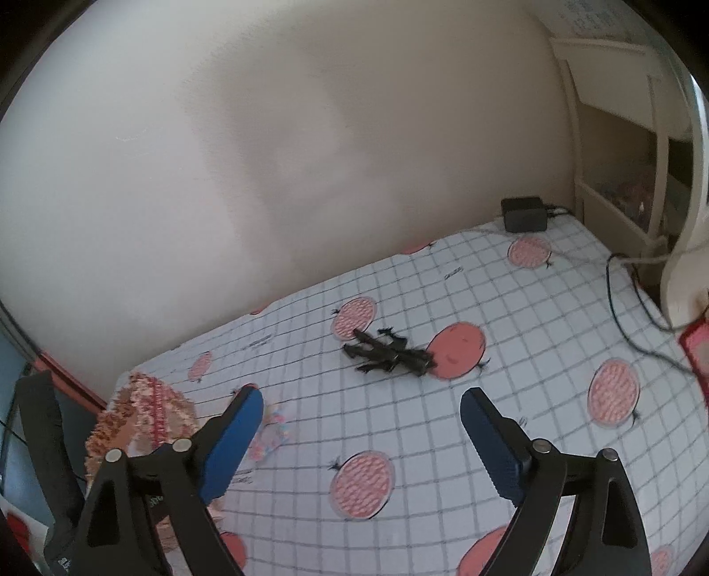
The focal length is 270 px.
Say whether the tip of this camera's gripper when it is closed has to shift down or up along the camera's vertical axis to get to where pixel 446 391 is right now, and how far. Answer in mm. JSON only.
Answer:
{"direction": "down", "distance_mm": 37}

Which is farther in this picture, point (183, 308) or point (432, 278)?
point (183, 308)

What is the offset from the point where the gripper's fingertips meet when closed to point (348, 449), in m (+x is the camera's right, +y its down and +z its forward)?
(-0.006, 0.097, 0.121)

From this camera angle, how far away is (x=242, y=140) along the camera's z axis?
33.6cm

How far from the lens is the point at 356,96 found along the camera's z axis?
1.009 ft

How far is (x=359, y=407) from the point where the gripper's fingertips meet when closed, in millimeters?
159

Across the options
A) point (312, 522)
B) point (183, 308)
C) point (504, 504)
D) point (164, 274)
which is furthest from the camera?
point (183, 308)

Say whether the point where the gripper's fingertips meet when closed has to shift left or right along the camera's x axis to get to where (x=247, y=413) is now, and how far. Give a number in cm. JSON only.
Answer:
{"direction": "left", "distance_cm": 4.0}

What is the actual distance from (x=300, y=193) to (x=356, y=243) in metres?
0.135

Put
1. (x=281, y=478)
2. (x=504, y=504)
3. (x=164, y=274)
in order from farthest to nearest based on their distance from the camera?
(x=164, y=274)
(x=281, y=478)
(x=504, y=504)

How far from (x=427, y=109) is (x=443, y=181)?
13.0 cm

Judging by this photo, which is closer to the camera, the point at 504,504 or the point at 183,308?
the point at 504,504

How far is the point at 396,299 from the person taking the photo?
350 millimetres

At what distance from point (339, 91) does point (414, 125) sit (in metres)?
0.125

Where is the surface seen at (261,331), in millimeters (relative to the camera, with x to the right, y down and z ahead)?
(-154, 28, 439)

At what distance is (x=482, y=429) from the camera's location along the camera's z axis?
0.275 ft

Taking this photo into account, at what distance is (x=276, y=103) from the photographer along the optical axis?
303 mm

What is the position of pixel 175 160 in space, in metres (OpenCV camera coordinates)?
(-0.297, -0.257, 0.332)

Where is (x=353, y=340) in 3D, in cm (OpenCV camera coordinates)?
(0.0, 3.3, 33.9)

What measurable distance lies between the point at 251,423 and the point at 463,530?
19.5 cm

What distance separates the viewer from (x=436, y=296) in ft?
1.062

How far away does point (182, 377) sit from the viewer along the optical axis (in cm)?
47.4

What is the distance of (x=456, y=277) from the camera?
32.8cm

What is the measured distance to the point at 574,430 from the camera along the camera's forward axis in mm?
161

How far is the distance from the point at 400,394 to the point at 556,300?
0.203m

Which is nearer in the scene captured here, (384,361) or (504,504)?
(504,504)

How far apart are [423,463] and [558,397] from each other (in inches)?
5.39
